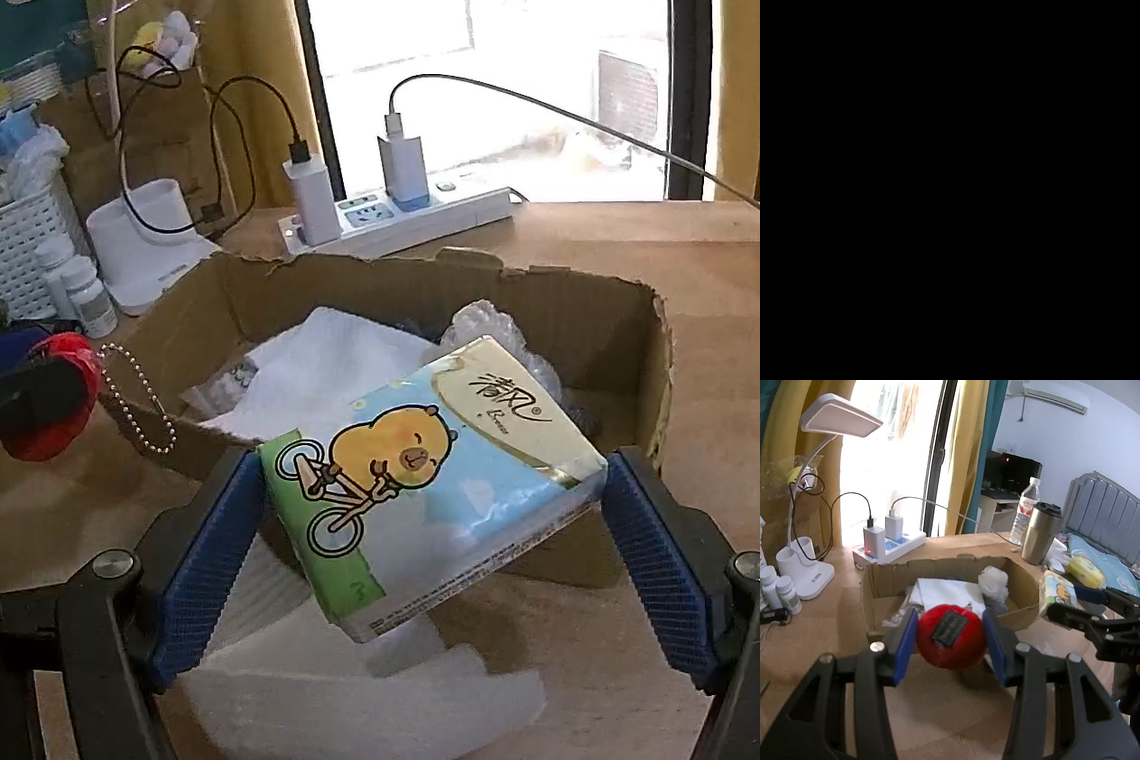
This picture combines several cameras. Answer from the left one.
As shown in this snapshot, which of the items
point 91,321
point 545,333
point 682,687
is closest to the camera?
point 682,687

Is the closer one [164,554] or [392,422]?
[164,554]

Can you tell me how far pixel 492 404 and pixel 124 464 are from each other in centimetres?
26.3

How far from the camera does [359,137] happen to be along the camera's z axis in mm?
1985

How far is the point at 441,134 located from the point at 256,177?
5.810ft

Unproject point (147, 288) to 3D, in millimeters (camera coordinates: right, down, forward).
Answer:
(-198, -72, 437)

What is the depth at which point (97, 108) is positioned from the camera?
406mm

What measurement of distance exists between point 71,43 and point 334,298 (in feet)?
1.70

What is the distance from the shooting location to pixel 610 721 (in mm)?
162

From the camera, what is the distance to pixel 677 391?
0.27m

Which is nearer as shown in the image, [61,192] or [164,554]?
[164,554]

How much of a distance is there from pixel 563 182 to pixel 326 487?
7.264 ft

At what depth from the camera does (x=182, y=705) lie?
19.5 centimetres

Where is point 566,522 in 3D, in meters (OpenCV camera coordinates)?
(0.039, 0.031, 0.111)

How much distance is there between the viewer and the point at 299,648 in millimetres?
205

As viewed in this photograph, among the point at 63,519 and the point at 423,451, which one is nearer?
the point at 423,451

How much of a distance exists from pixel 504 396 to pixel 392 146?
1.128 ft

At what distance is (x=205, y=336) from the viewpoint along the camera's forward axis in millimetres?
338

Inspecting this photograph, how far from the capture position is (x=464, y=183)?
0.45 m

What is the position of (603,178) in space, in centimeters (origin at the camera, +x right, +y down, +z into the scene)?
(85.1, -75.2, 189.3)

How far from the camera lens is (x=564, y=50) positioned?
1508 mm

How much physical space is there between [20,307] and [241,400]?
12.64 inches

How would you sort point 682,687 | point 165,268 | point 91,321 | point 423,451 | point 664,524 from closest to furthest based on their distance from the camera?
point 664,524, point 423,451, point 682,687, point 91,321, point 165,268
